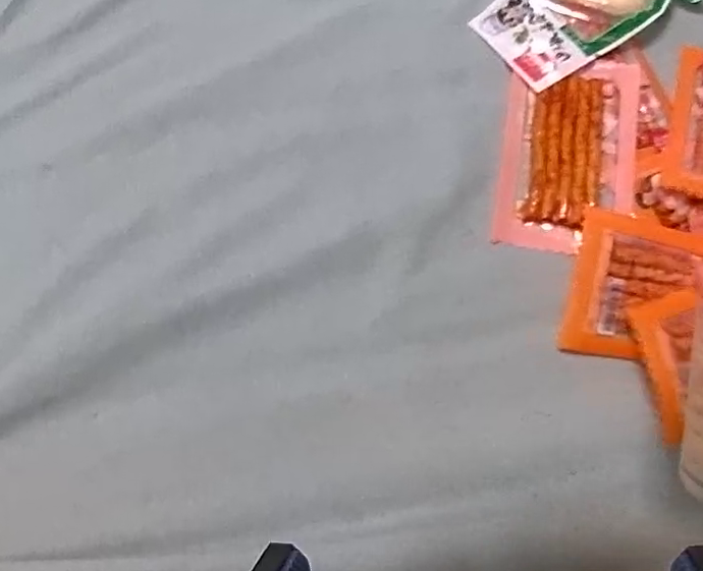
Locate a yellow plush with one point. I can't spot any yellow plush.
Estimate, in the real 3D scene, the distance from the surface at (37, 338) to the surface at (410, 215). In inches, please. No need to be exact. Tell me briefly. The distance is about 7 inches.
Work out how far the pale blue bedsheet located at (144, 153) is from the camera's viewpoint. In inches, please. No need to be exact. Answer in a sentence. The pale blue bedsheet located at (144, 153) sits about 12 inches away.
